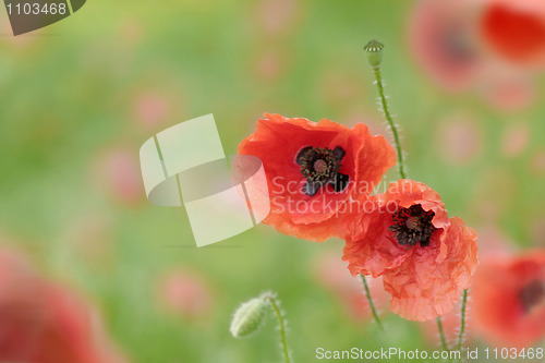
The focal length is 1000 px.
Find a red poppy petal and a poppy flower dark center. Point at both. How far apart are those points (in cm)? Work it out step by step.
Red poppy petal: at (434, 277), depth ≈ 42.1 cm
Poppy flower dark center: at (322, 168), depth ≈ 45.5 cm
Difference in the image plane ≈ 6.5 cm
Depth difference = 45.5 - 42.1 = 3.4 cm
Distance = √(difference in the image plane² + depth difference²) = √(6.5² + 3.4²) = 7.3 cm
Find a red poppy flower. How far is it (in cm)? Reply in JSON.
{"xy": [315, 171], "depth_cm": 45.3}
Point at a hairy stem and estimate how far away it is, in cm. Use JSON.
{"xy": [390, 121], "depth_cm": 43.2}
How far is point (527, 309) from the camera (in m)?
0.502
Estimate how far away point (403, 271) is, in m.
0.426
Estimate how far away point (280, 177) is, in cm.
44.7
